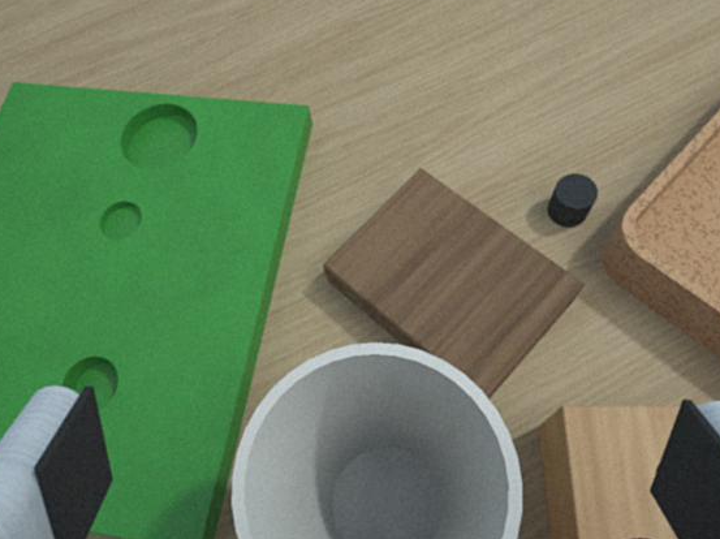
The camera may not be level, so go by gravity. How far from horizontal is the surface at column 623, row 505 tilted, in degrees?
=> 0°
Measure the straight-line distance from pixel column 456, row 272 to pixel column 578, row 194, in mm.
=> 65 mm
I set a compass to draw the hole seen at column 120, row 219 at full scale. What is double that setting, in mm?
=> 20 mm
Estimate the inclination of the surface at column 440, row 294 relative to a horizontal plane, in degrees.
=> 0°
